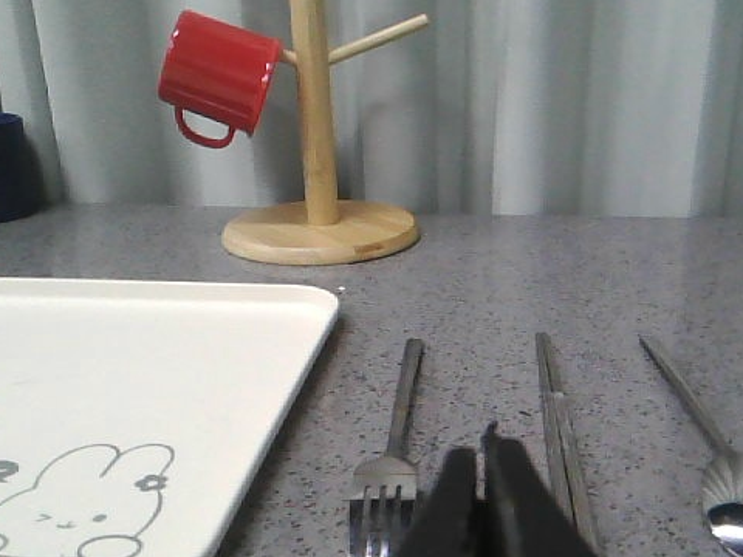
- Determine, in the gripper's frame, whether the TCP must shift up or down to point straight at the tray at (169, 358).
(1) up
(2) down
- 2
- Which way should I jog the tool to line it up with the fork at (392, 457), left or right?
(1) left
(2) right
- 1
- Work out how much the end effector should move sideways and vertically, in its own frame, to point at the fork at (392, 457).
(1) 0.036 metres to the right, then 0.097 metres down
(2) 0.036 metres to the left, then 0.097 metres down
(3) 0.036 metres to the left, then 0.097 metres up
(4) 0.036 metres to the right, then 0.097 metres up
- 2
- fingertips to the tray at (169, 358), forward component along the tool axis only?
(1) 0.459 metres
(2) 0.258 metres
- 2
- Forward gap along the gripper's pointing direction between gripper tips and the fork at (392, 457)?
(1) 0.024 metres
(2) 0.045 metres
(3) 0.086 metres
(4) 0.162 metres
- 4
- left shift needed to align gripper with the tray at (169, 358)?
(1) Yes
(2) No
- 1
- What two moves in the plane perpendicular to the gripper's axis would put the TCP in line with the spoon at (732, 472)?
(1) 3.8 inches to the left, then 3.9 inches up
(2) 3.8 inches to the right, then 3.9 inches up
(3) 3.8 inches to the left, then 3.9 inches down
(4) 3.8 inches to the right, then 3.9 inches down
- 4
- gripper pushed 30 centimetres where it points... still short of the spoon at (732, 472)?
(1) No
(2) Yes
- 1
